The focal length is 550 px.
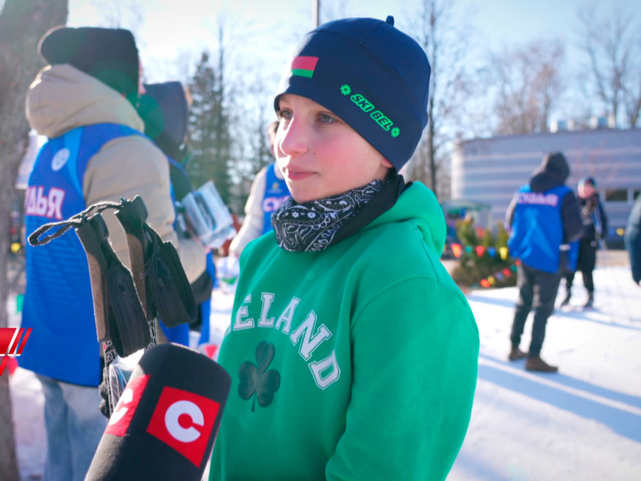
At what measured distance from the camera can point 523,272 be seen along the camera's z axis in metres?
5.69

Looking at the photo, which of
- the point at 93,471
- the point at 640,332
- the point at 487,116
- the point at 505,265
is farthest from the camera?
the point at 487,116

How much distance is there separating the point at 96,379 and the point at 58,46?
1.47 m

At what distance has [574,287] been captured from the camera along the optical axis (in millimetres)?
10676

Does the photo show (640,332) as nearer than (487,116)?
Yes

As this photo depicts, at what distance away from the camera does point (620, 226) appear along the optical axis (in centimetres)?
3113

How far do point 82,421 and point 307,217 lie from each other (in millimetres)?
1529

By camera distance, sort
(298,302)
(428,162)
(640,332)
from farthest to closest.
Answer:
1. (428,162)
2. (640,332)
3. (298,302)

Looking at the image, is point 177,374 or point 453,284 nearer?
point 177,374

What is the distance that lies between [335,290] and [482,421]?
11.5 feet

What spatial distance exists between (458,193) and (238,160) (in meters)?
14.8

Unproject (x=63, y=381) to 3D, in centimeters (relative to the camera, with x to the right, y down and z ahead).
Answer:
(-105, 58, 216)

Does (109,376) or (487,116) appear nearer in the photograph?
(109,376)

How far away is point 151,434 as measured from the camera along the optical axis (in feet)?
2.58

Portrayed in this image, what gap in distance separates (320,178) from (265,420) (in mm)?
539

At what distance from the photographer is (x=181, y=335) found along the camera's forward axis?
2.50 m

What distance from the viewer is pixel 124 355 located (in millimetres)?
956

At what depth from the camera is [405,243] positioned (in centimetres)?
112

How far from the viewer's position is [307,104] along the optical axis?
129 cm

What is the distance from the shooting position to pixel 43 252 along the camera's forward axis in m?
2.19

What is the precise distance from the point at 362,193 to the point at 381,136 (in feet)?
0.49

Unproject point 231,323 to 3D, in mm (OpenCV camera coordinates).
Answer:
(-221, 205, 1347)

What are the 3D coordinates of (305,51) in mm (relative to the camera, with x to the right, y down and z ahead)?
(-38, -453, 1313)
